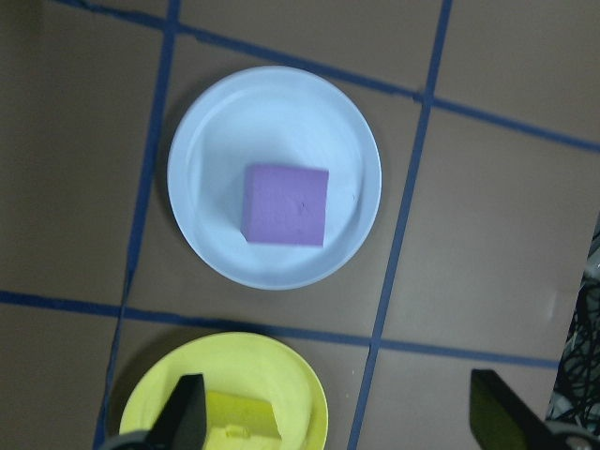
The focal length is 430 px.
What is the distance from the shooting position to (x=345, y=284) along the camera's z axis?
42.7cm

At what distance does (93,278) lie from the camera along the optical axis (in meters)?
0.368

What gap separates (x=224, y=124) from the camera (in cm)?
37.3

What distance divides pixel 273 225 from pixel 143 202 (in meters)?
0.114

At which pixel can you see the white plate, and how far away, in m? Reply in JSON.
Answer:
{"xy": [205, 140], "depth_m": 0.371}

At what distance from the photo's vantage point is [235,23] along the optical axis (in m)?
0.369

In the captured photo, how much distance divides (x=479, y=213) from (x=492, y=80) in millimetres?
136

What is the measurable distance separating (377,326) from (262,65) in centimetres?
27.6

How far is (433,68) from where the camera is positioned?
0.420 metres

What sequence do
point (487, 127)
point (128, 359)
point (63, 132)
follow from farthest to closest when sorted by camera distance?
point (487, 127) → point (128, 359) → point (63, 132)

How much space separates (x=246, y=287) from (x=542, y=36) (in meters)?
0.393

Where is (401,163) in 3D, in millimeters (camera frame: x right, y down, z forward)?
(96, -59, 424)

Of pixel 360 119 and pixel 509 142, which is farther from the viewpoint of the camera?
pixel 509 142

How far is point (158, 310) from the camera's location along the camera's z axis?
385mm

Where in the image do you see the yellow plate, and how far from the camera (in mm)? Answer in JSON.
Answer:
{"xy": [306, 394], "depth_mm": 426}

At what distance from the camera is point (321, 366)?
43.4 centimetres

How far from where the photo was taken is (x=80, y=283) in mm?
367

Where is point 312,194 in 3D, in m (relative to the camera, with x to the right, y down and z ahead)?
(0.007, -0.024, 0.354)
